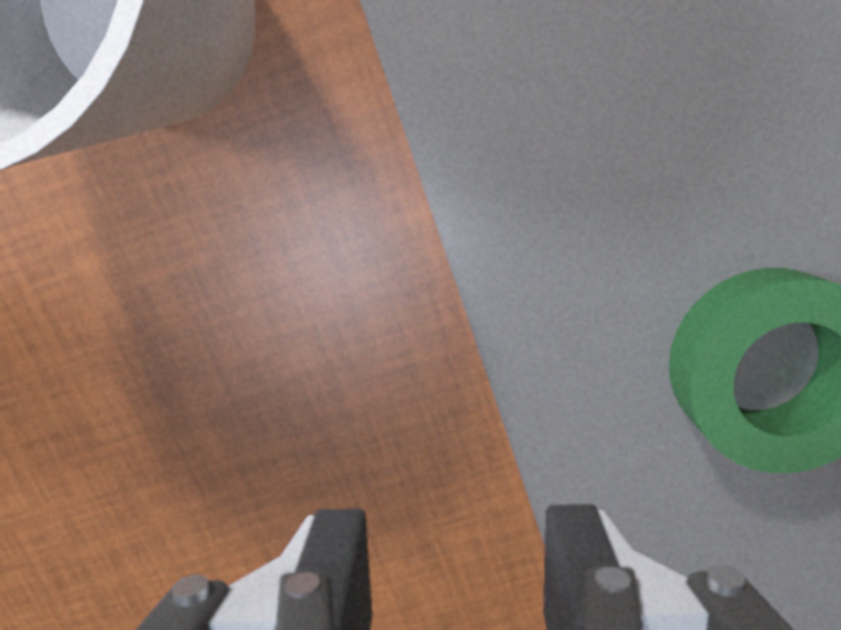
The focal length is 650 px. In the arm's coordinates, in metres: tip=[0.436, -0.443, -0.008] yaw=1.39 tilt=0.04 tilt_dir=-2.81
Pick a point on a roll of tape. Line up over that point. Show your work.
Roll of tape: at (827, 397)
Where the gripper would land: (458, 388)
Offset right in the image ≈ 0.103 m
Offset up in the image ≈ -0.001 m
Image right, in the arm's axes = (cos(yaw), sin(yaw)) = (cos(1.39), sin(1.39)) = (0.180, 0.984)
Image up, in the arm's axes = (-sin(yaw), cos(yaw)) = (-0.984, 0.180)
Move = offset right × image right + offset up × image up = 0.103 × (0.180, 0.984) + (-0.001) × (-0.984, 0.180) = (0.020, 0.101) m
Goal = tip + move = (0.436, -0.443) + (0.020, 0.101) = (0.456, -0.342) m
Distance to move = √(0.020² + 0.101²) = 0.103 m
Lined up before the move (within 0.02 m)? 0.103 ≥ 0.02, so no
